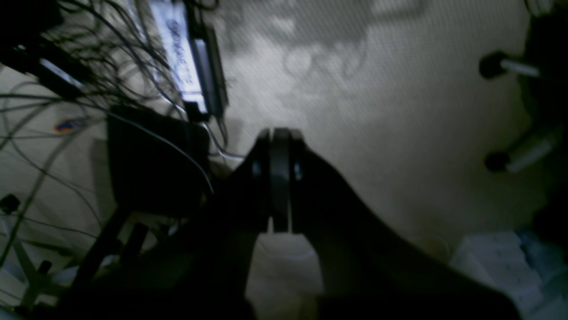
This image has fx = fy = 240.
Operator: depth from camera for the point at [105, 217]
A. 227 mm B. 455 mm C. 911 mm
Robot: C
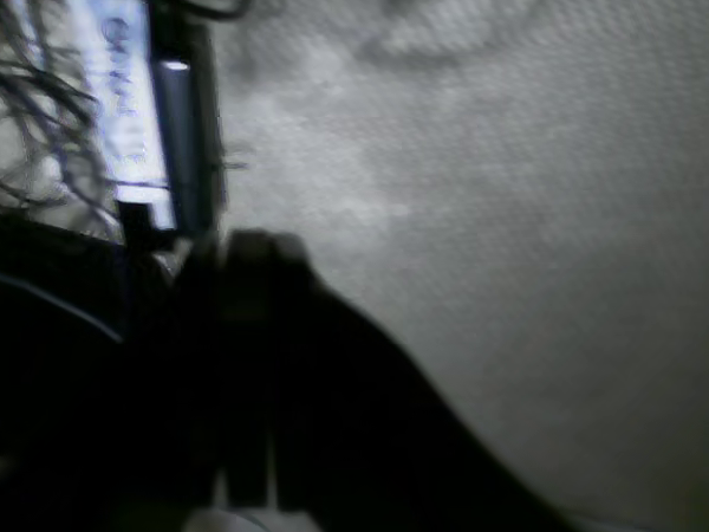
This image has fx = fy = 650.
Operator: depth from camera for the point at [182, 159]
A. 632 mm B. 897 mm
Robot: A
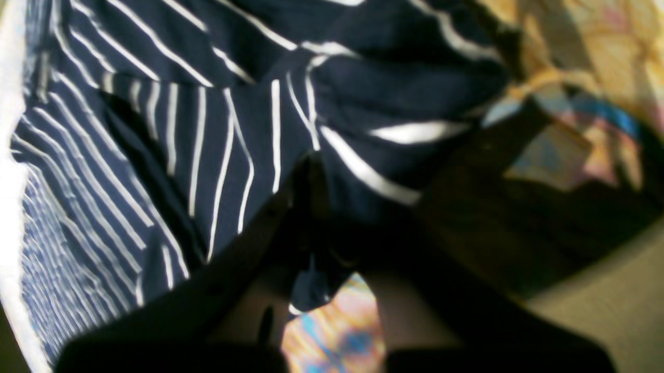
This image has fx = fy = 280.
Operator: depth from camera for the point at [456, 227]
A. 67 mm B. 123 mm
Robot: B
